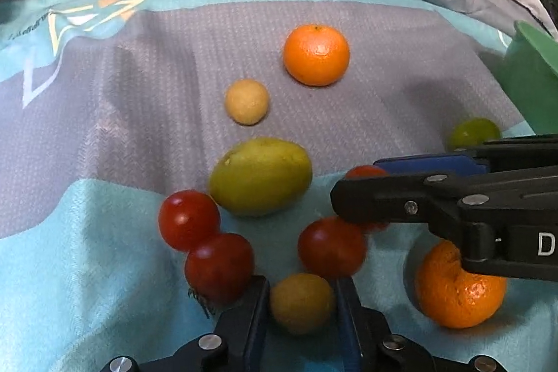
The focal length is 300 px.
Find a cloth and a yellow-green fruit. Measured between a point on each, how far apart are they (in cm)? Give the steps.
Cloth: at (85, 92), depth: about 13.7 cm
Yellow-green fruit: at (261, 177), depth: about 12.3 cm
Difference in the image plane: about 12.6 cm
Depth difference = 13.7 - 12.3 = 1.4 cm
Straight-line distance = sqrt(difference in the image plane^2 + depth difference^2) = sqrt(12.6^2 + 1.4^2) = 12.7 cm
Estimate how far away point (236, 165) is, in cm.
12.2
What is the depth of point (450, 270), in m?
0.111
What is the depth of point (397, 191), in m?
0.103
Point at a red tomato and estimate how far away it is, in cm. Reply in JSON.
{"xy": [189, 217], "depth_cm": 11.3}
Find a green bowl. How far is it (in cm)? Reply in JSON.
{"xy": [540, 77], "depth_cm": 16.2}
